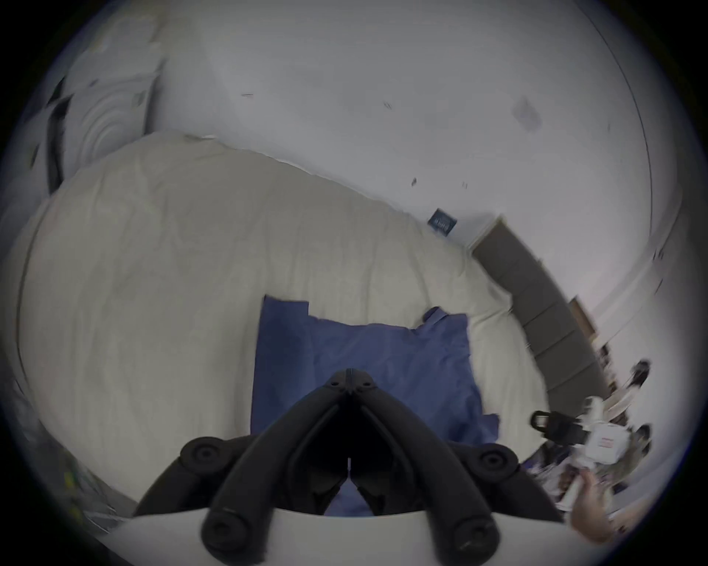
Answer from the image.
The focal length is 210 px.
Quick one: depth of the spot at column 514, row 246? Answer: 92.0 centimetres
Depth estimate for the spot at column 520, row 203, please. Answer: 105.1 centimetres
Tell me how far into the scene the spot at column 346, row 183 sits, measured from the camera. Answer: 100.2 centimetres
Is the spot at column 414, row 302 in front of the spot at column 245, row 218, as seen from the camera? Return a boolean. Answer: False
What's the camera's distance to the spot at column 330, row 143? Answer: 85.2 centimetres
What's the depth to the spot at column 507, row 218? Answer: 114.4 centimetres
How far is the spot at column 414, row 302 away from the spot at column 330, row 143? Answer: 82.9 centimetres
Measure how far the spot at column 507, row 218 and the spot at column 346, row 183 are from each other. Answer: 111.1 centimetres
